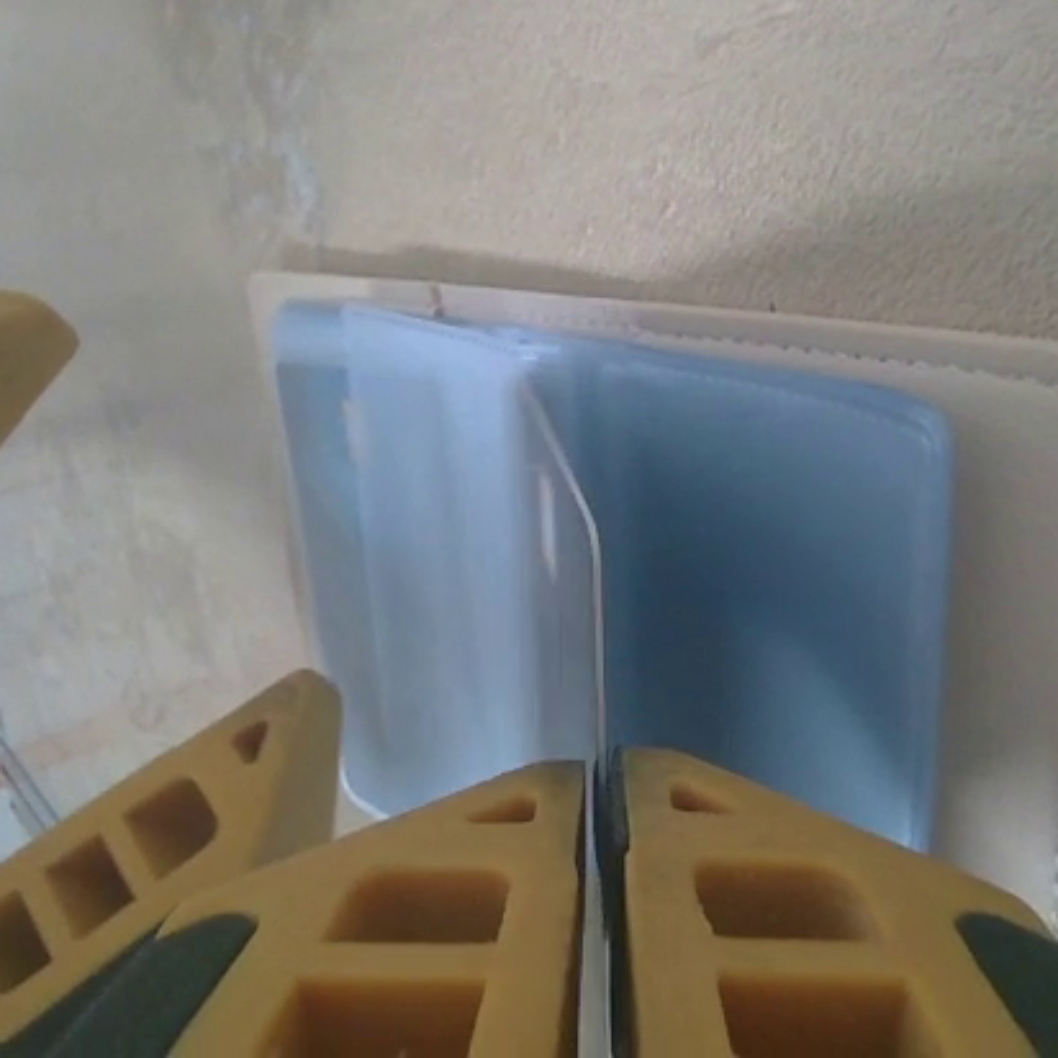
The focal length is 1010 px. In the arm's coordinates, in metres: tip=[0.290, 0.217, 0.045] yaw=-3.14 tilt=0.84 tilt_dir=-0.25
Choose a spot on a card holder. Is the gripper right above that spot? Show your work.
Card holder: pixel (581, 545)
Going straight down, the gripper lands at: (801, 690)
Gap right in the image ≈ -0.037 m
Gap up in the image ≈ 0.006 m
Image right, in the arm's axes = (cos(yaw), sin(yaw)) = (cos(-3.14), sin(-3.14)) = (-1.000, -0.002)
Image up, in the arm's axes = (-sin(yaw), cos(yaw)) = (0.002, -1.000)
Move = gap right × image right + gap up × image up = -0.037 × (-1.000, -0.002) + 0.006 × (0.002, -1.000) = (0.037, -0.006) m
New position = tip + move = (0.290, 0.217) + (0.037, -0.006) = (0.327, 0.211) m
Length of the move = √(0.037² + (-0.006)²) = 0.037 m
Lined up (within 0.02 m)? 0.037 ≥ 0.02, so no
